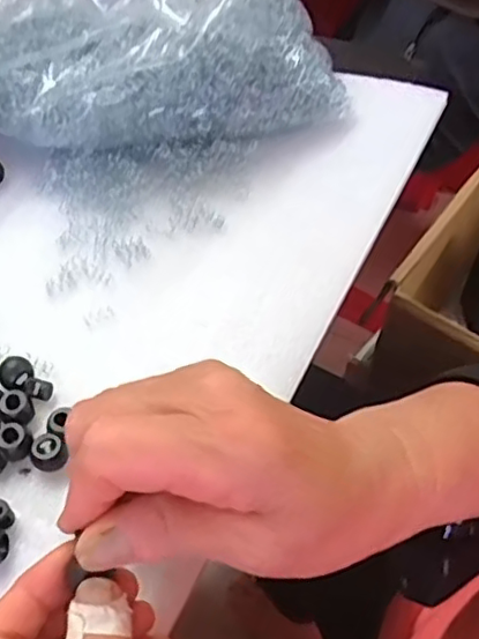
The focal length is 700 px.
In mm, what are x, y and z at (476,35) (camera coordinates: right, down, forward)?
(219, -262, 709)

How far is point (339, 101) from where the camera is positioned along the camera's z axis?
44.9cm

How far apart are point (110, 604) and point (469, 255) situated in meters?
0.554

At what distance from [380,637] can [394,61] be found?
21.66 inches

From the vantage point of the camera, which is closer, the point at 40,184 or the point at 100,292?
the point at 100,292

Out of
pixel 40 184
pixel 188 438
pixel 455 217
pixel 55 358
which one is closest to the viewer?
pixel 188 438

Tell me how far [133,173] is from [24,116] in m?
0.073

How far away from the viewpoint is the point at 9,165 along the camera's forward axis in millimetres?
450

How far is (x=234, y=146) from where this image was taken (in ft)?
1.425

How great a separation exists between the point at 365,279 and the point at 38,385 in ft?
2.974

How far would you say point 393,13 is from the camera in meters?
0.732

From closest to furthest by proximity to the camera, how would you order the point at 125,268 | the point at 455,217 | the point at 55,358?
1. the point at 55,358
2. the point at 125,268
3. the point at 455,217

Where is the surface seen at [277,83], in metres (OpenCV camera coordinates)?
(0.021, -0.135, 0.428)

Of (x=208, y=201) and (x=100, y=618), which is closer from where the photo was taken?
(x=100, y=618)

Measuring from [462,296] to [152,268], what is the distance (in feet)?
1.352

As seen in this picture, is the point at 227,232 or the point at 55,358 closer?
the point at 55,358

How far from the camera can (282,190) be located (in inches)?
16.97

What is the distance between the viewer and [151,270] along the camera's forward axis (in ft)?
1.274

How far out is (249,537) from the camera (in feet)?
0.717

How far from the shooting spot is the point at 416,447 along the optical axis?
269 mm

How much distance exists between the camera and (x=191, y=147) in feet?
1.417

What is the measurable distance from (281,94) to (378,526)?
0.277 meters

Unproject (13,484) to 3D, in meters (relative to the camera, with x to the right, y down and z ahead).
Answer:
(-0.106, 0.077, 0.315)
